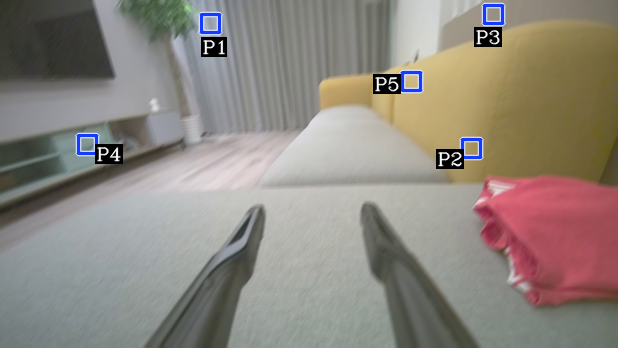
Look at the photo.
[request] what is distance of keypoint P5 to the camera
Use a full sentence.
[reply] The range from the camera to keypoint P5 is 113 centimetres.
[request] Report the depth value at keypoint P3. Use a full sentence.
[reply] From the lens, keypoint P3 is about 95 centimetres away.
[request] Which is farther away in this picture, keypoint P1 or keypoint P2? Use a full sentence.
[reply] Of keypoint P1 and keypoint P2, the one sitting further away is keypoint P1.
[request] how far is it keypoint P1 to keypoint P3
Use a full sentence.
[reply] A string stretched from keypoint P1 to keypoint P3 would measure 373 centimetres.
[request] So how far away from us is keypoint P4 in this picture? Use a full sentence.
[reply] From the lens, keypoint P4 is about 185 centimetres away.
